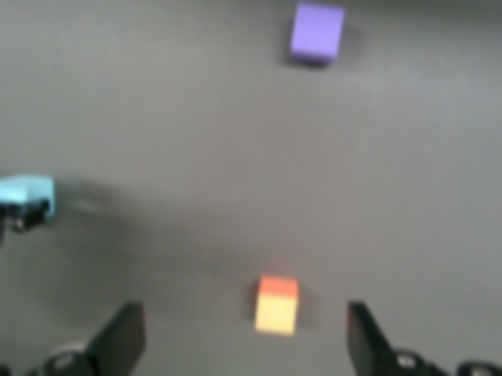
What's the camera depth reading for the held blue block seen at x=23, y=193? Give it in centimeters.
53.8
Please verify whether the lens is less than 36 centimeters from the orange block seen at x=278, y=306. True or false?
false
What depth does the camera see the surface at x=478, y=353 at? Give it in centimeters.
56.9
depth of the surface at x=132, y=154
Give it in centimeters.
57.1
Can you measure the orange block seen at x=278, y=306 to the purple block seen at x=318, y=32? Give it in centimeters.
40.0
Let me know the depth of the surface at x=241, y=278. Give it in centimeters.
59.1
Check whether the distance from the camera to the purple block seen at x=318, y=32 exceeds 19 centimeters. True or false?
true
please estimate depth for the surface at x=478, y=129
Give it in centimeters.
50.6
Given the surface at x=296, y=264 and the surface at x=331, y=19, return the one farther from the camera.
surface at x=296, y=264
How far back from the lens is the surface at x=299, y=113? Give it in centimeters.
53.0
